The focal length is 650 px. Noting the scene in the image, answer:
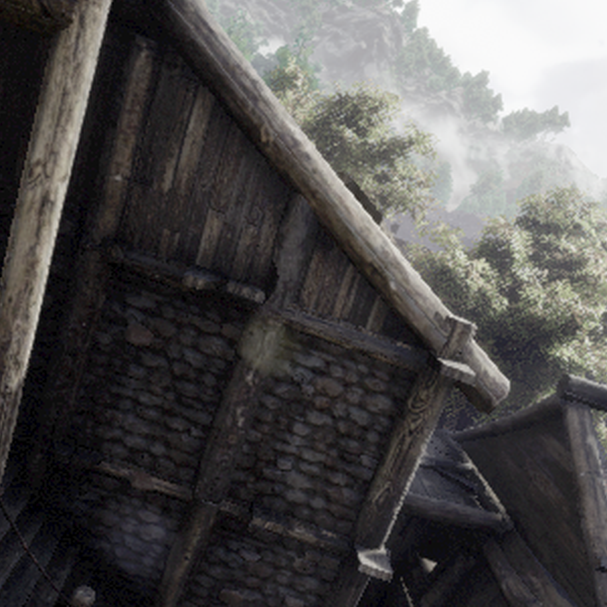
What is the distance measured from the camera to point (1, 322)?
6.17m

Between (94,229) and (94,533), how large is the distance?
4371 mm

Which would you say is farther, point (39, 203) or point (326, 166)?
point (326, 166)

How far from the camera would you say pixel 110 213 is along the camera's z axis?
26.8ft

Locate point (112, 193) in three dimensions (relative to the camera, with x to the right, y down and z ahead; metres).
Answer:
(-2.39, -1.32, 8.14)

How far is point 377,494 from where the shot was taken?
898 cm

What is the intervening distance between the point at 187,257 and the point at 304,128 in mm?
16695

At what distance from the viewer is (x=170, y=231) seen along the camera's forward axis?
841cm

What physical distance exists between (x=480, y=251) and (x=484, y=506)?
28.5 feet

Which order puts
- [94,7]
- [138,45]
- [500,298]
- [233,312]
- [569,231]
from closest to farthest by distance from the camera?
1. [94,7]
2. [138,45]
3. [233,312]
4. [500,298]
5. [569,231]

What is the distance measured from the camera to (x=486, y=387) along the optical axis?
350 inches

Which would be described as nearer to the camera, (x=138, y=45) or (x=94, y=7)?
(x=94, y=7)

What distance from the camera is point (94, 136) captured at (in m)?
8.14

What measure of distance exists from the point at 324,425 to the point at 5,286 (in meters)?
4.64

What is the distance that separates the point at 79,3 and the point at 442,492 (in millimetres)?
10653

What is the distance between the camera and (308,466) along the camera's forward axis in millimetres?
8988

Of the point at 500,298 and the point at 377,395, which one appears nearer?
the point at 377,395

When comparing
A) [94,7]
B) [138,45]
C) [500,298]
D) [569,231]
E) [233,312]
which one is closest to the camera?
[94,7]

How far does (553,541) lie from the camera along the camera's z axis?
10656 mm

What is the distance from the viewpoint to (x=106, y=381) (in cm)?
861

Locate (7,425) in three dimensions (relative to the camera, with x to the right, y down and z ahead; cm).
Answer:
(-313, 127, 638)

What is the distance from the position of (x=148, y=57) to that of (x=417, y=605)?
10.6m

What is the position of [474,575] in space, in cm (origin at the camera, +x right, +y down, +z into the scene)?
(320, 515, 1200)
